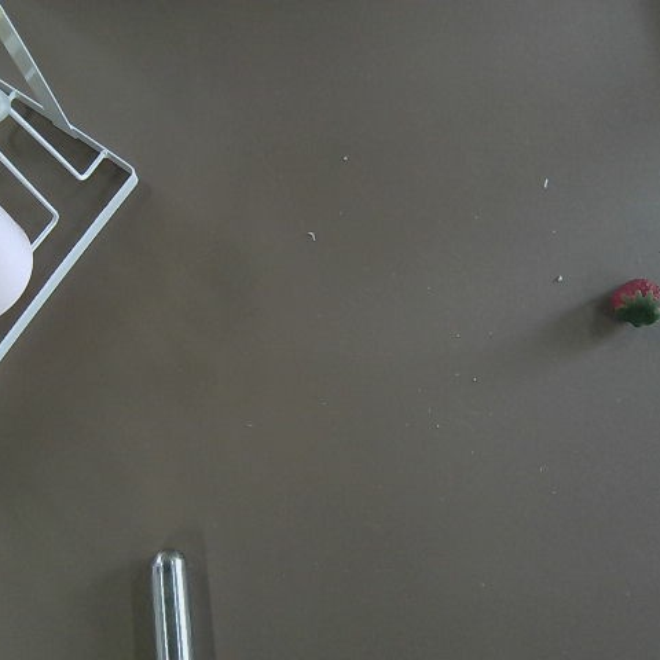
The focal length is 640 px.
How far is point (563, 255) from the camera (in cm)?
45.4
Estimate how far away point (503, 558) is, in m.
0.417
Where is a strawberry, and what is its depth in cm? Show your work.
Pixel: (638, 301)
Edges: (637, 279), (637, 326)
Size in pixels = 326 - 279 = 47 px
Real size ≈ 3.2 cm
Distance = focal length · real size / size in pixels = 640 · 3.2 / 47 = 43.6 cm
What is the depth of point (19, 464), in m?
0.412
